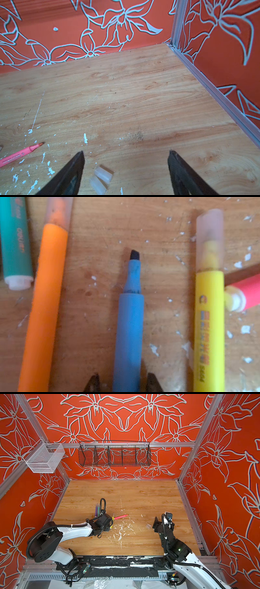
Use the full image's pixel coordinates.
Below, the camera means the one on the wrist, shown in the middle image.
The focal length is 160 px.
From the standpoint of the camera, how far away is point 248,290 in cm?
9.7

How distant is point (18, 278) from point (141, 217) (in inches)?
3.42

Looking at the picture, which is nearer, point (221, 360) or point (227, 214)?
point (221, 360)

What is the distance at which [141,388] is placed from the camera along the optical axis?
0.328 feet

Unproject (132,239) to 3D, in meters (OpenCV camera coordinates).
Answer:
(0.002, -0.035, 0.110)

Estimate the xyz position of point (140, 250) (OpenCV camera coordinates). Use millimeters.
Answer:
(7, -28, 109)

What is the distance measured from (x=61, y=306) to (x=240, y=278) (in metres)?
0.119

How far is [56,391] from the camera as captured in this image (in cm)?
9.7

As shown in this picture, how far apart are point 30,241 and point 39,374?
80 millimetres

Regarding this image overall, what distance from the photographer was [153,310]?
10.5 cm

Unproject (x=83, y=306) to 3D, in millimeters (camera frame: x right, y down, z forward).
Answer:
(-30, 7, 103)

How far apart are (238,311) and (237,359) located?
0.028m

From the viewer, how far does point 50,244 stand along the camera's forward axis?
94mm

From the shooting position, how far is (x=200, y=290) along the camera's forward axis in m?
0.099

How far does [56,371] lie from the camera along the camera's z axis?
3.86 inches

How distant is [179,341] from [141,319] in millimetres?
29

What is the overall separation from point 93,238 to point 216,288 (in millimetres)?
82

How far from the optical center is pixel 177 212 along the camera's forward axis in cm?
11.4

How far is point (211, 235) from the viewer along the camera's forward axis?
0.103 meters
